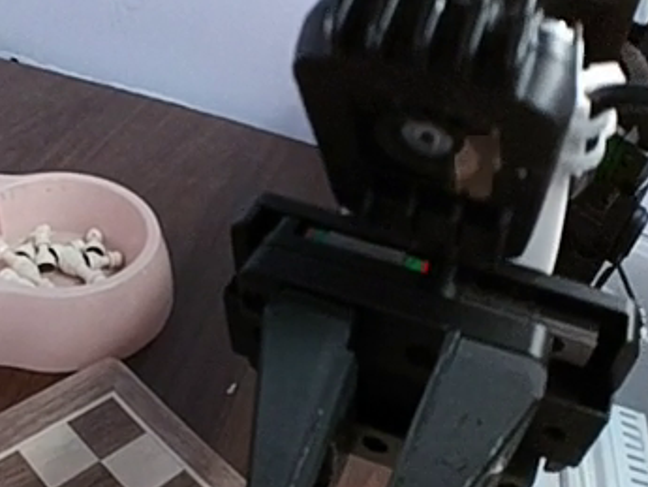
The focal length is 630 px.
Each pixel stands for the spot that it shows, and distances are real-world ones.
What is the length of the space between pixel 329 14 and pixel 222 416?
1.060ft

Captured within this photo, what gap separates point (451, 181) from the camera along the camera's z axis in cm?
9.3

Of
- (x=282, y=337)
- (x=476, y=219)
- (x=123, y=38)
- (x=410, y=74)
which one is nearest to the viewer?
(x=410, y=74)

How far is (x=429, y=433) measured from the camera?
0.116 m

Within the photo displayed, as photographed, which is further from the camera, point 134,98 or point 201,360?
point 134,98

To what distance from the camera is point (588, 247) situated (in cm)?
45.7

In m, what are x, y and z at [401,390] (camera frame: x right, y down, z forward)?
(0.018, 0.034, 0.146)

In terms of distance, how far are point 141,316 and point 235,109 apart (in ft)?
1.377

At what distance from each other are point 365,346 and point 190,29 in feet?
2.142

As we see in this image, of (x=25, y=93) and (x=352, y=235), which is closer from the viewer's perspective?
(x=352, y=235)

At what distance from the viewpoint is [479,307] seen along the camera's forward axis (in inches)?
5.14

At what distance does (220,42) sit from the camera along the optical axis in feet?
2.327

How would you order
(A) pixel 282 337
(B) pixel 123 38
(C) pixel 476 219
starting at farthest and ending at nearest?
(B) pixel 123 38 → (A) pixel 282 337 → (C) pixel 476 219

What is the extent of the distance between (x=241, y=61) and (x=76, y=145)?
234mm

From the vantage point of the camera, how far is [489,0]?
7.0 centimetres

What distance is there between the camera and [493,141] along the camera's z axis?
79 mm

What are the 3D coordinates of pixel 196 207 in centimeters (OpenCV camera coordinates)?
(-11.0, -3.1, 53.6)

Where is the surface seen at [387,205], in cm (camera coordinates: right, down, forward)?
(1.1, -0.6, 10.7)

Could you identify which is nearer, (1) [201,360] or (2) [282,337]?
(2) [282,337]

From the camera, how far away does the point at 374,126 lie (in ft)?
0.283

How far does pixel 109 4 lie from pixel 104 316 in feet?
1.657

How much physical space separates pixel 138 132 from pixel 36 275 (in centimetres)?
27.0

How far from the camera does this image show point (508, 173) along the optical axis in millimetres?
85
